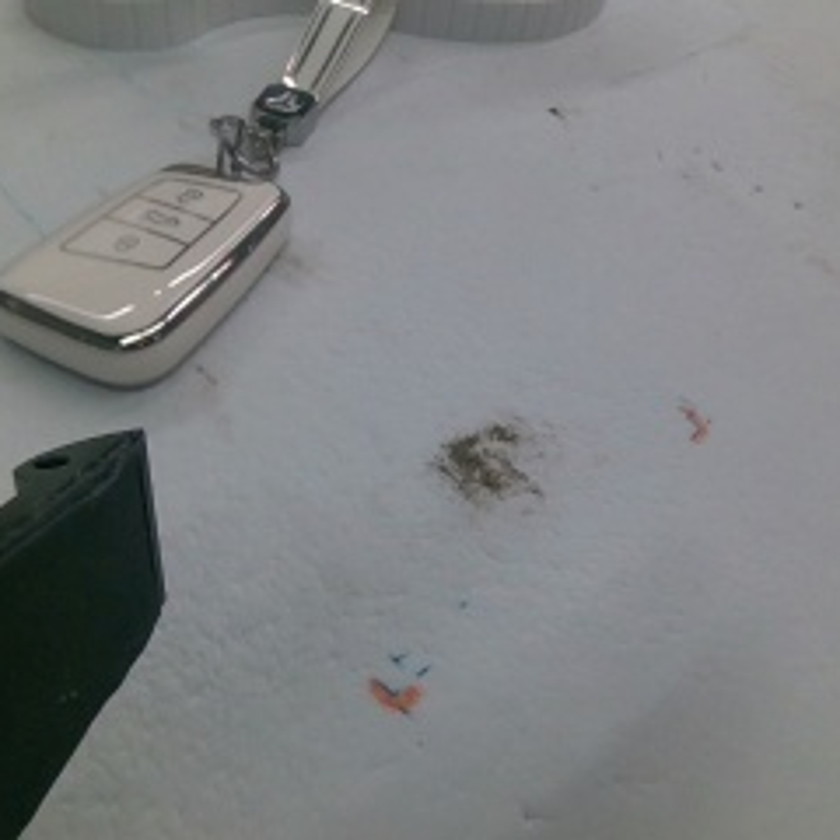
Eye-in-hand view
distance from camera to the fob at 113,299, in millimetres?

155 mm or so.

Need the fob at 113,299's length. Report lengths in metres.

Roughly 0.067 m at its longest.

